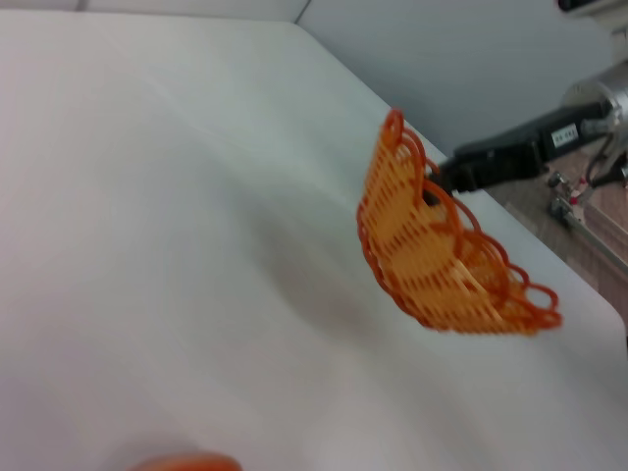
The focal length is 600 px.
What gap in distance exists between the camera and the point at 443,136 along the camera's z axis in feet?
2.61

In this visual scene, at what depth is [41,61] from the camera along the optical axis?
1.338 feet

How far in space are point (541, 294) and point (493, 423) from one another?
25.3 centimetres

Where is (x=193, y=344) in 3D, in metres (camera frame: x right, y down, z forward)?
(-0.059, 0.055, 0.310)

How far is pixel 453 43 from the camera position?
2.453 ft

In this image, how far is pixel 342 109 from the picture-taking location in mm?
676

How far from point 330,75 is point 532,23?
9.51 inches

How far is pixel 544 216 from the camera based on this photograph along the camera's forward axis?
2709mm

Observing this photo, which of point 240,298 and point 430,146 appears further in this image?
point 430,146

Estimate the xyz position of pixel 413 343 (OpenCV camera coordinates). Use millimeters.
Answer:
(76, 76, 428)

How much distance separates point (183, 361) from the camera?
29.9cm

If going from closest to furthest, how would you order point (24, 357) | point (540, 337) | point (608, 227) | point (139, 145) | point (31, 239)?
point (24, 357)
point (31, 239)
point (139, 145)
point (540, 337)
point (608, 227)

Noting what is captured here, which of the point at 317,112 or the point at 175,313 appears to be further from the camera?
the point at 317,112

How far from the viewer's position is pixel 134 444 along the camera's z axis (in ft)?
0.83

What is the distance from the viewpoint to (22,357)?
0.828 ft

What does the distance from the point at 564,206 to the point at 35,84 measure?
110.90 inches

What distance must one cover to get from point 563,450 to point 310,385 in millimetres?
228

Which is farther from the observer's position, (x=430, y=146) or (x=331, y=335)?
(x=430, y=146)

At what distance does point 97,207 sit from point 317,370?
0.514ft

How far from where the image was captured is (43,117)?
36.8 centimetres

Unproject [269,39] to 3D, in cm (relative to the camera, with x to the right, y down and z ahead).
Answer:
(-4.4, -23.1, 69.9)

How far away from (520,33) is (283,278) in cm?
49.5

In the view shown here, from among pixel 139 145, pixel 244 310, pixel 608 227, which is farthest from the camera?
pixel 608 227
